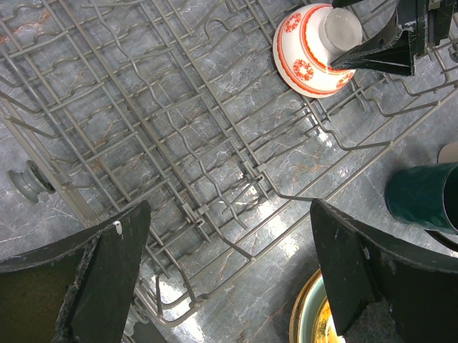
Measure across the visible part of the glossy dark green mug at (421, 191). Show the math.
Real size ≈ 7.6 cm
Endpoints: (421, 166), (421, 225)
Apparent size = 225 - 166 = 59 px
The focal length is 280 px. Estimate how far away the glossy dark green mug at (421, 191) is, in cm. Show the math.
Depth = focal length · real size / apparent size = 280 · 7.6 / 59 = 36.1 cm
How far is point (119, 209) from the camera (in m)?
0.288
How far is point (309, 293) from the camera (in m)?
0.312
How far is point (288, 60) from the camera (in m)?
0.318
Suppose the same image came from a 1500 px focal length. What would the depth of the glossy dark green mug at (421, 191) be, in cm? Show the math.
Depth = focal length · real size / apparent size = 1500 · 7.6 / 59 = 193.2 cm
